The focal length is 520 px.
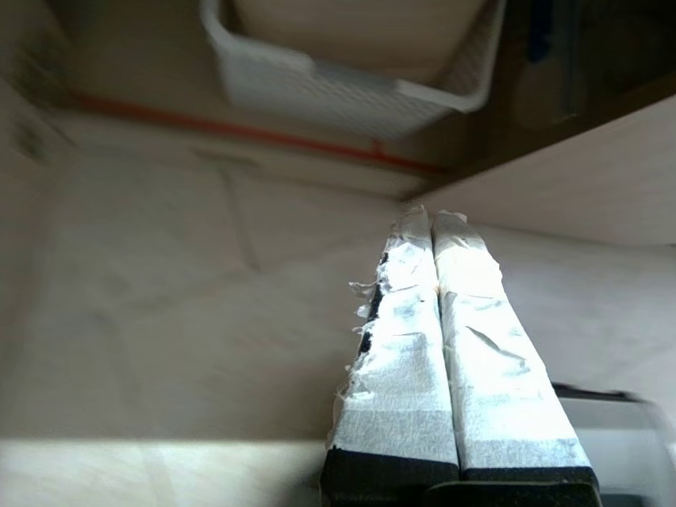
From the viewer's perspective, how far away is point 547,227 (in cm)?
70.4

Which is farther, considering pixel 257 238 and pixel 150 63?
pixel 257 238

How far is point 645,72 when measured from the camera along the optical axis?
51.1cm

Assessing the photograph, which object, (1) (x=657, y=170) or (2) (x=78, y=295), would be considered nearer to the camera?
(1) (x=657, y=170)

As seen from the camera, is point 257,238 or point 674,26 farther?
point 257,238

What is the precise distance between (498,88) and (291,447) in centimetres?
51.9

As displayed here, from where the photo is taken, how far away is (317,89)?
19.20 inches

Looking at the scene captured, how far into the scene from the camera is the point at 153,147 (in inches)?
23.09

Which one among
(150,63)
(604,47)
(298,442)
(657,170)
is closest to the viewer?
(657,170)

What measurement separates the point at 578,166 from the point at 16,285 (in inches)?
20.50

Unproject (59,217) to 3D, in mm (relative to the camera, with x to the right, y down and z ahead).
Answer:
(-326, -42, 635)

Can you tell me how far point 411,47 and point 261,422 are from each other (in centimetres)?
48.7

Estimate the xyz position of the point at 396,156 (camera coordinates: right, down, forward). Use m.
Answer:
(0.076, -0.125, 0.666)

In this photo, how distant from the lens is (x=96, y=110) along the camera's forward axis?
22.53 inches

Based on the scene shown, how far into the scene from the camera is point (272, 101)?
548 mm

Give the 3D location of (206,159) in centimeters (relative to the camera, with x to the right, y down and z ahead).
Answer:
(-14.8, -10.6, 60.2)

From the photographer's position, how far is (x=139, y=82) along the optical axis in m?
0.588

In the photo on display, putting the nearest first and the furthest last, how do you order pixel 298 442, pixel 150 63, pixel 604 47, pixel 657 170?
pixel 657 170 → pixel 604 47 → pixel 150 63 → pixel 298 442

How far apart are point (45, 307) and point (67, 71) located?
26.8 cm

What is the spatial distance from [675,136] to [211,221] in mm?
525

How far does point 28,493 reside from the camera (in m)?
0.612

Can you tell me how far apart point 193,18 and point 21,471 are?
0.553m

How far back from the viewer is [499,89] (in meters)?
0.581
